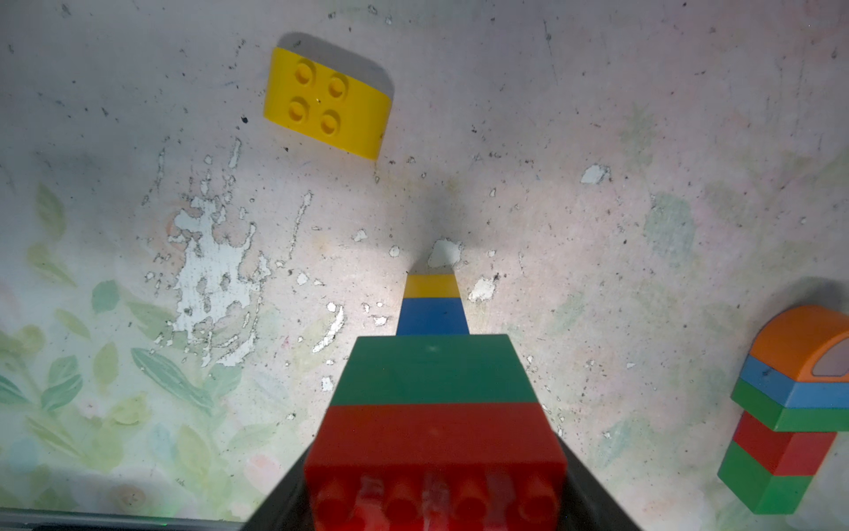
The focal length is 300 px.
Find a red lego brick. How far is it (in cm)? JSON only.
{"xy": [464, 467], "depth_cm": 6.5}
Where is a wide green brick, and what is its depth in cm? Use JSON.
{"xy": [399, 369], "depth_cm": 9.1}
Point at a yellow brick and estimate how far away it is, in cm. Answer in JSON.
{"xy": [319, 102], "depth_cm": 15.1}
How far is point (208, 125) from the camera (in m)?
0.171
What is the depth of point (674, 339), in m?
0.219
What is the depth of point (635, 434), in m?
0.244
